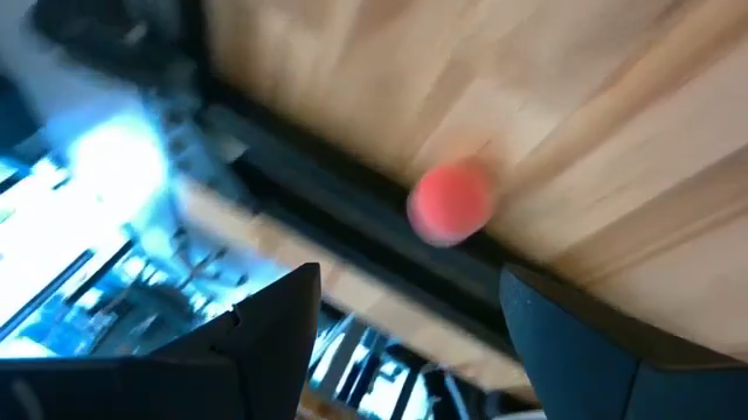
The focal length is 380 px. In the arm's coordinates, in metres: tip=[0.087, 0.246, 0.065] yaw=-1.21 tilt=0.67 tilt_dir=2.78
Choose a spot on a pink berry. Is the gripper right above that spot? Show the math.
Pink berry: pixel (449, 201)
Going straight down, the gripper lands at: (480, 152)
Error right in the image: about -0.004 m
Error up in the image: about -0.011 m
Image right, in the arm's axes = (cos(yaw), sin(yaw)) = (cos(-1.21), sin(-1.21)) = (0.353, -0.936)
Image up, in the arm's axes = (-sin(yaw), cos(yaw)) = (0.936, 0.353)
Move = error right * image right + error up * image up = -0.004 * (0.353, -0.936) + (-0.011) * (0.936, 0.353) = (-0.012, 0.000) m
Goal = tip + move = (0.087, 0.246) + (-0.012, 0.000) = (0.075, 0.246) m
Length of the move = sqrt((-0.012)^2 + 0.000^2) = 0.012 m
Lined up (within 0.02 m)? 0.012 < 0.02, so yes
